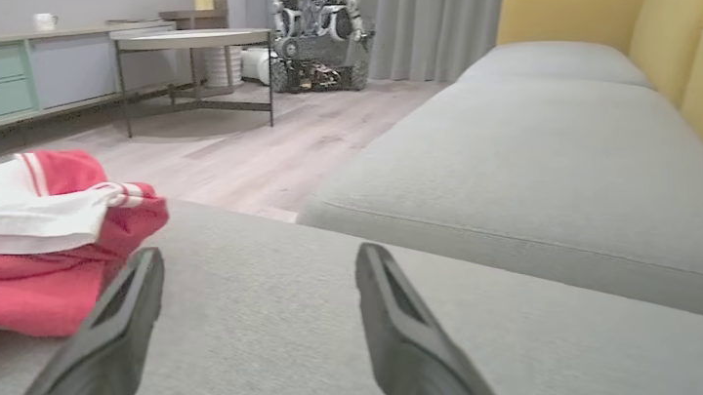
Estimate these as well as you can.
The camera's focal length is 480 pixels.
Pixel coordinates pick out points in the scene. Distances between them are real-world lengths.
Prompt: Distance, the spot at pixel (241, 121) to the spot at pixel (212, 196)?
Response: 1.11 metres.

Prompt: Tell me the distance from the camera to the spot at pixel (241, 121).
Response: 2.55 metres.

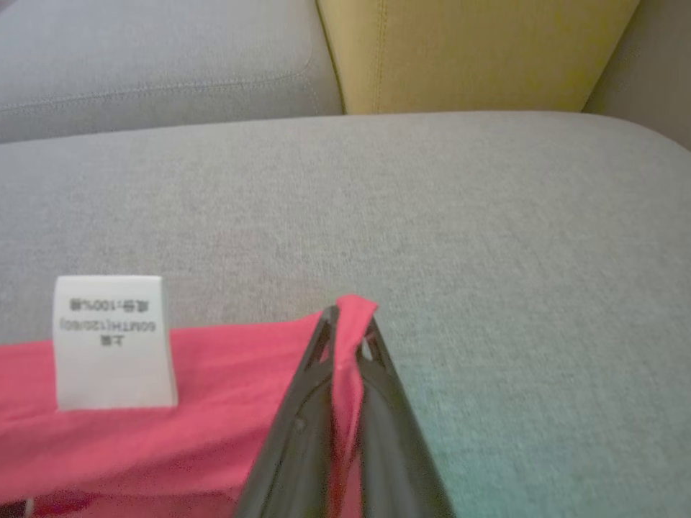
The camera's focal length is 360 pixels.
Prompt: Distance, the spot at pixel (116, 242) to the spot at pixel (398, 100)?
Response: 0.34 metres.

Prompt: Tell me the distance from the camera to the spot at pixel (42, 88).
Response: 0.41 metres.

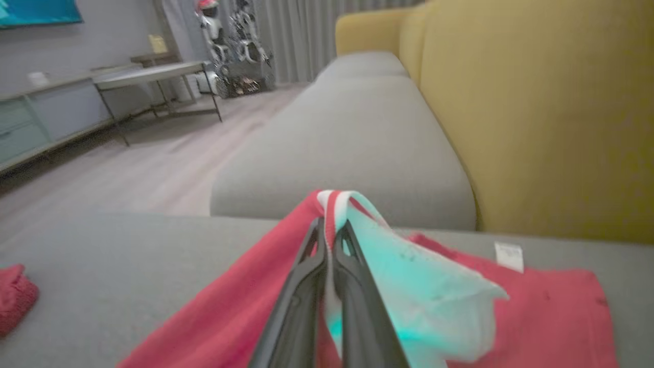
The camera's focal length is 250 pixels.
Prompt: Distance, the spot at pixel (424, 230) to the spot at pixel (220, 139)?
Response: 1.73 metres.

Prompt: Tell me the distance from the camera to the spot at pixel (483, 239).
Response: 0.31 metres.

